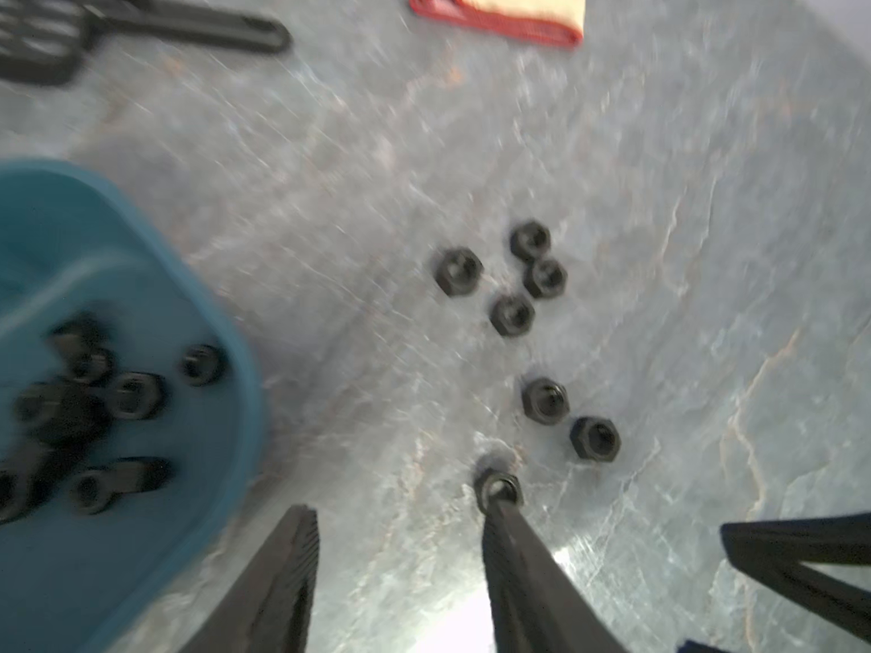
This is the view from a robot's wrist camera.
whats the distance to the small black hexagonal metal nut @ [529, 241] from the gripper fingers
Reply in plain English. -> The gap from the gripper tips to the small black hexagonal metal nut @ [529, 241] is around 18.3 cm.
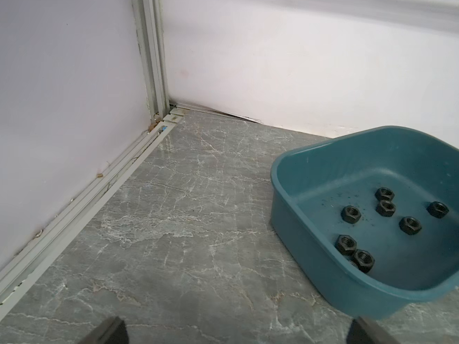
whats the distance to the teal storage box @ [327, 176] from the gripper fingers
Reply in plain English. -> The gap from the gripper tips to the teal storage box @ [327, 176] is around 25.4 cm.
